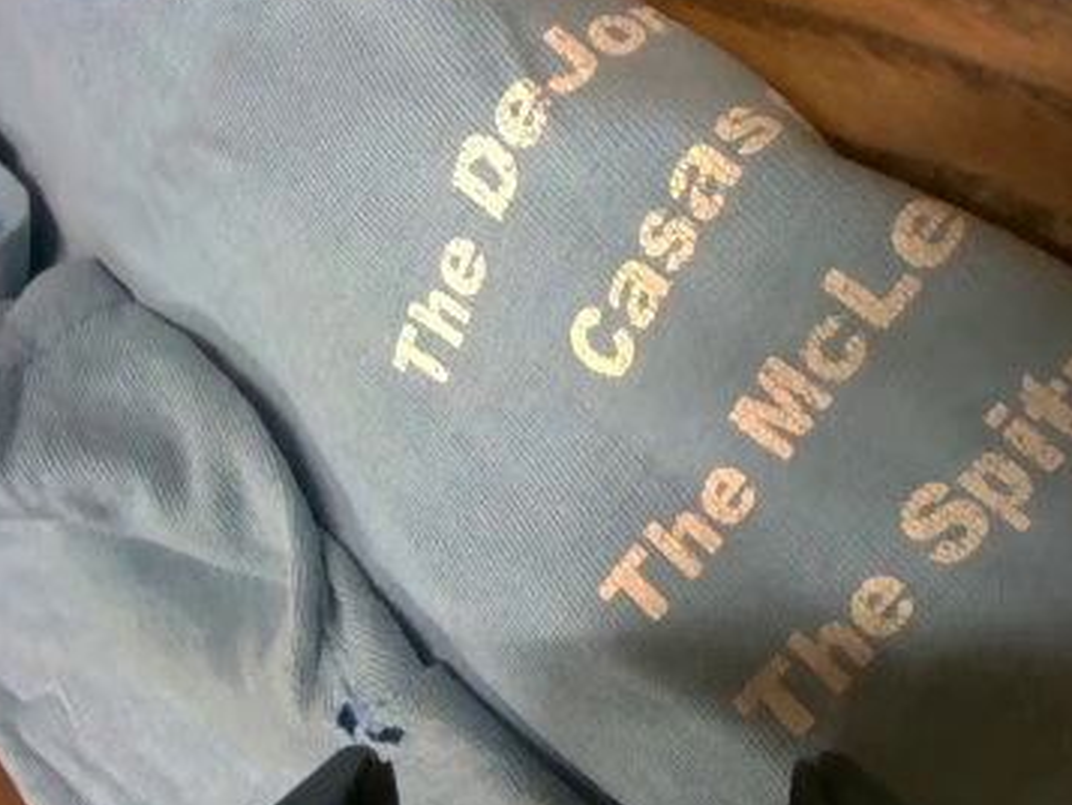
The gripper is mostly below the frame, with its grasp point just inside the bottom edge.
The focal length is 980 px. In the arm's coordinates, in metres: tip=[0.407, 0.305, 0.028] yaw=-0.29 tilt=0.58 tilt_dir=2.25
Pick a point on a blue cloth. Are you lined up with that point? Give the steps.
Blue cloth: at (526, 443)
Going straight down, the gripper lands at: (667, 732)
Offset right in the image ≈ -0.019 m
Offset up in the image ≈ 0.032 m
Image right, in the arm's axes = (cos(yaw), sin(yaw)) = (cos(-0.29), sin(-0.29)) = (0.958, -0.286)
Image up, in the arm's axes = (-sin(yaw), cos(yaw)) = (0.286, 0.958)
Move = offset right · image right + offset up · image up = -0.019 · (0.958, -0.286) + 0.032 · (0.286, 0.958) = (-0.009, 0.036) m
New position = tip + move = (0.407, 0.305) + (-0.009, 0.036) = (0.398, 0.341) m
Length of the move = √((-0.009)² + 0.036²) = 0.037 m
Lined up (within 0.02 m)? 0.037 ≥ 0.02, so no
